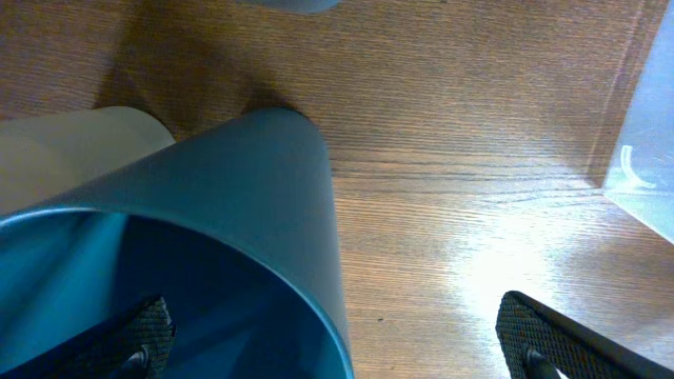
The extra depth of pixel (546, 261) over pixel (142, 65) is 4.9 cm.
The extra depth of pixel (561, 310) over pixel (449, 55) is 7.2 cm.
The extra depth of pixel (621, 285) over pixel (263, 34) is 6.4 cm.
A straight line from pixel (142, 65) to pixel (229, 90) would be 5.4 cm long.
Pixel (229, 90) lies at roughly 21.1 cm from the camera.
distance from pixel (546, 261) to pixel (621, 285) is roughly 6.8 cm
